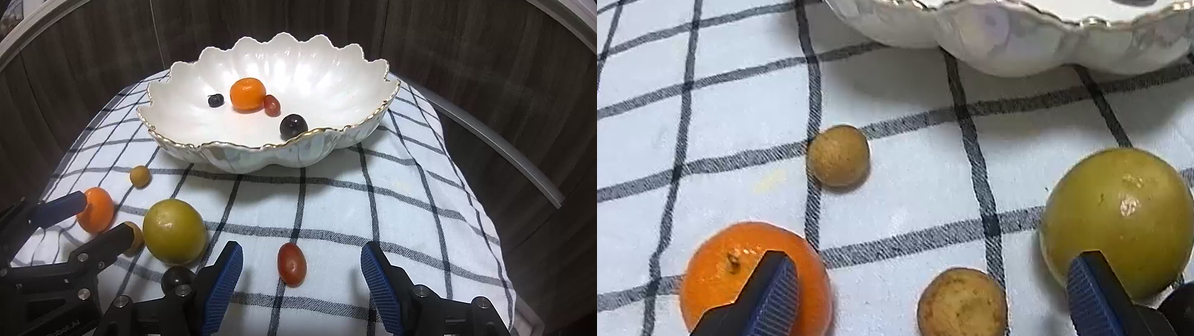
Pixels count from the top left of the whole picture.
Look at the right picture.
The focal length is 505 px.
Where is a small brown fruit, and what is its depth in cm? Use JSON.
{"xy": [962, 314], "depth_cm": 12.9}
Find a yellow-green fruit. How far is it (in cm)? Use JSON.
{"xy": [1118, 216], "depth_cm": 12.6}
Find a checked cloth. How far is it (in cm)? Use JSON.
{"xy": [625, 96], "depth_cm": 22.4}
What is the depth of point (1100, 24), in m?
0.150
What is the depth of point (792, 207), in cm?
18.1
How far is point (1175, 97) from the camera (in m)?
0.206
